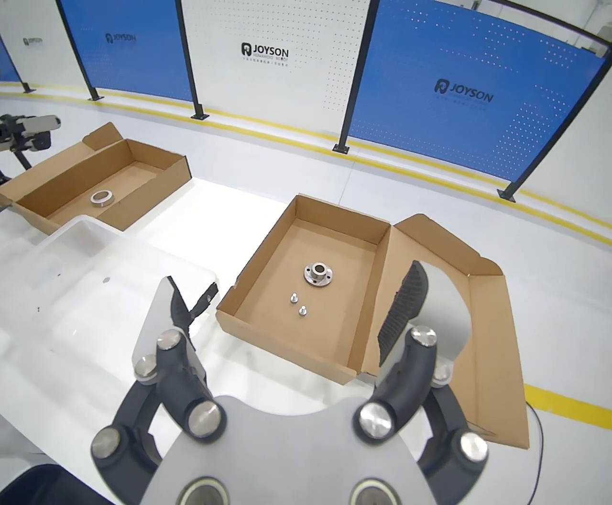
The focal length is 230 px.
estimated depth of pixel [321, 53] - 148.5 cm
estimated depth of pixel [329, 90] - 164.8 cm
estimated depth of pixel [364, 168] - 181.3 cm
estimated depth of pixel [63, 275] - 40.0 cm
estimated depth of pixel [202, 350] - 35.6 cm
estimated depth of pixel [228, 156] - 174.8 cm
